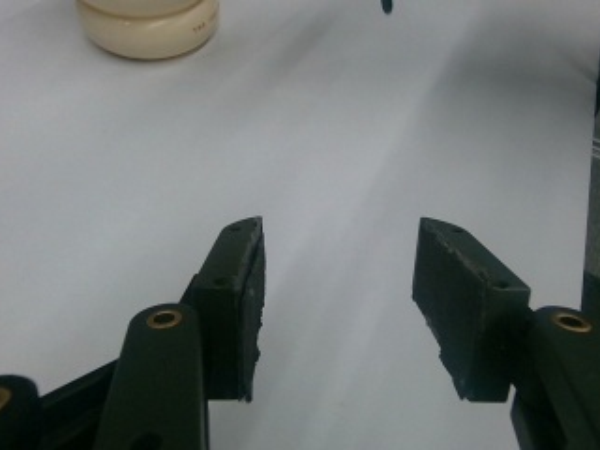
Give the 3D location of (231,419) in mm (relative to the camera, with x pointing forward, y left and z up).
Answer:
(179, 30, -86)

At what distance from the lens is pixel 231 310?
7.4 cm

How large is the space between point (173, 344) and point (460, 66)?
341 mm

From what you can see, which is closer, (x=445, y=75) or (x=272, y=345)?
(x=272, y=345)

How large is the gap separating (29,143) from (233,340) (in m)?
0.247

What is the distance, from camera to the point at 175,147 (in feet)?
0.854

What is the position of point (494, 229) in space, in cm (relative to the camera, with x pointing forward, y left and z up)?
(24.6, -11.8, -0.3)

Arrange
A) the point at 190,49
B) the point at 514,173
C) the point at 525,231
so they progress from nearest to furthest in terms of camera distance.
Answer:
1. the point at 525,231
2. the point at 514,173
3. the point at 190,49

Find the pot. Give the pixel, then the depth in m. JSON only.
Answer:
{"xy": [147, 23], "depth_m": 0.279}

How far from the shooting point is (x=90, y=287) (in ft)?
0.677

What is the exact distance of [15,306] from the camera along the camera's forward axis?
0.198 metres

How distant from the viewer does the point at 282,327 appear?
20.3 cm

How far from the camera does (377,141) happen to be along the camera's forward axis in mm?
278

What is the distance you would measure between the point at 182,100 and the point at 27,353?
0.180 meters

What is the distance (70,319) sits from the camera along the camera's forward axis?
0.647 ft

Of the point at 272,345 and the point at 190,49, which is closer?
the point at 272,345

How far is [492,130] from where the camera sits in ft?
0.963

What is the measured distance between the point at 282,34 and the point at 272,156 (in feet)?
0.438
